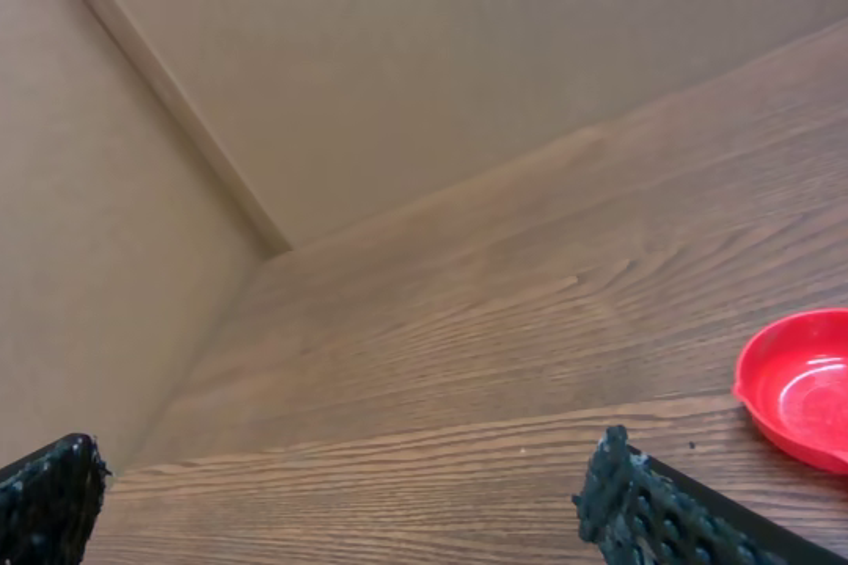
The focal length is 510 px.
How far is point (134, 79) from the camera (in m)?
0.704
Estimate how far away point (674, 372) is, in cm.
26.7
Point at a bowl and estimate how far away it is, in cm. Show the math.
Position in the image: (795, 361)
Endpoints: (793, 316), (793, 455)
Apparent size = 455 - 316 = 139 px
Actual size ≈ 5.9 cm
Distance = focal length * actual size / apparent size = 510 * 5.9 / 139 = 21.6 cm
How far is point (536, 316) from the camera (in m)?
0.362
